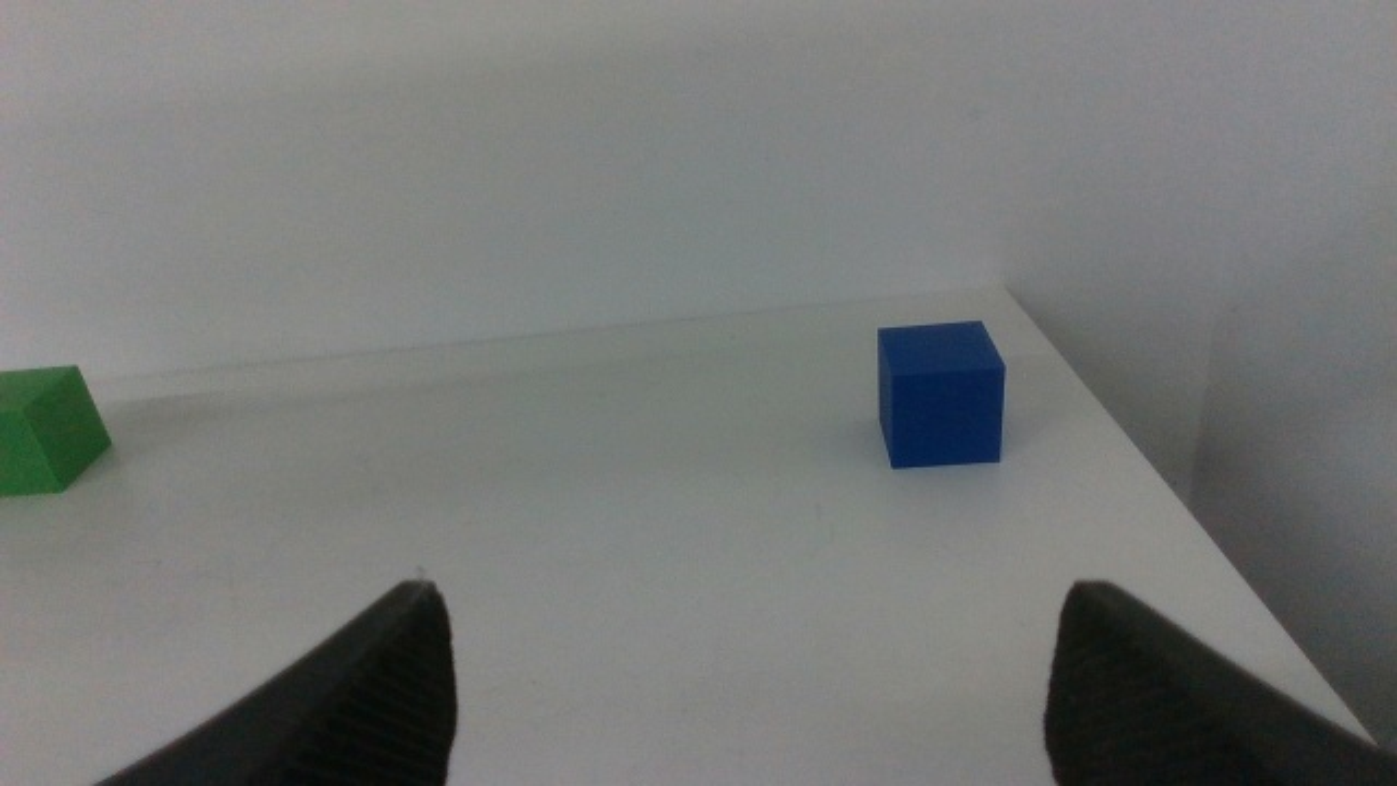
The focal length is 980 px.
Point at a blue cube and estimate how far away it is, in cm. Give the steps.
Position in the image: (939, 394)
Edges: (937, 323), (947, 463)
Apparent size = sqrt((947 - 937)^2 + (463 - 323)^2) = 140 px
True size ≈ 6.7 cm
Depth = focal length * true size / apparent size = 980 * 6.7 / 140 = 46.9 cm
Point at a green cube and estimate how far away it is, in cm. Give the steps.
Position in the image: (49, 426)
Edges: (55, 367), (55, 492)
Apparent size = 492 - 367 = 125 px
True size ≈ 6.9 cm
Depth = focal length * true size / apparent size = 980 * 6.9 / 125 = 54.1 cm
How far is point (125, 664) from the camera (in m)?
0.397
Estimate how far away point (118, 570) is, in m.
0.459
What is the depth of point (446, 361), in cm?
63.1
